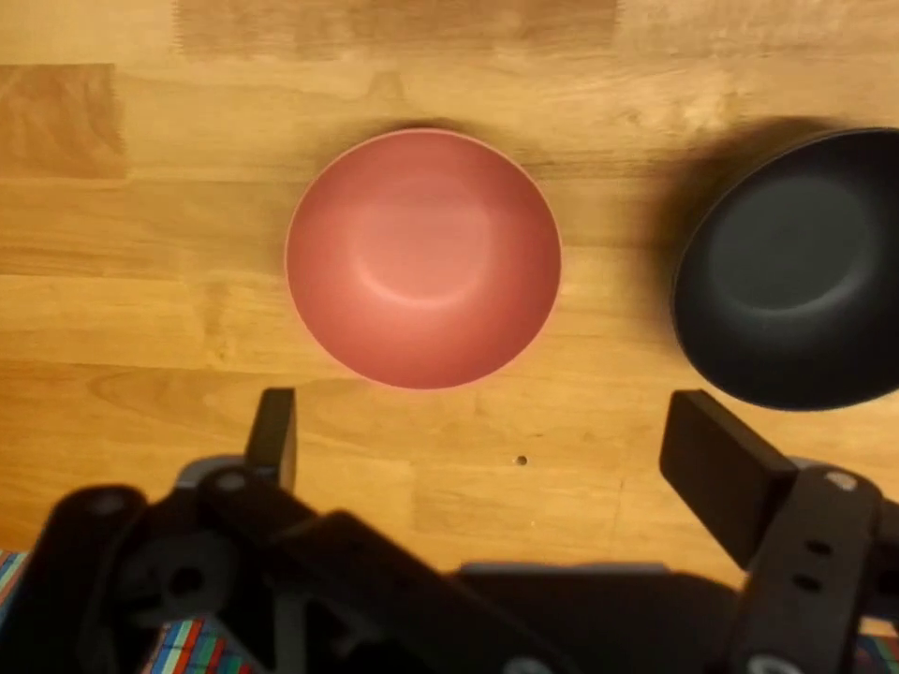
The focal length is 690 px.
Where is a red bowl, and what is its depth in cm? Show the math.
Pixel: (425, 237)
Edges: (303, 320), (544, 199)
Size in the image = √((544 - 303)² + (320 - 199)²) = 270 px
Physical size ≈ 17.3 cm
Distance from the camera = focal length · physical size / size in the image = 690 · 17.3 / 270 = 44.2 cm
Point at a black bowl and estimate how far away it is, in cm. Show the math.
Pixel: (812, 272)
Edges: (810, 140), (810, 409)
Size in the image = 409 - 140 = 269 px
Physical size ≈ 17.0 cm
Distance from the camera = focal length · physical size / size in the image = 690 · 17.0 / 269 = 43.6 cm
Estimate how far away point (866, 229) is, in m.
0.435
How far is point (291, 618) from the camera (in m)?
0.097
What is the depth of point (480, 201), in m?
0.465
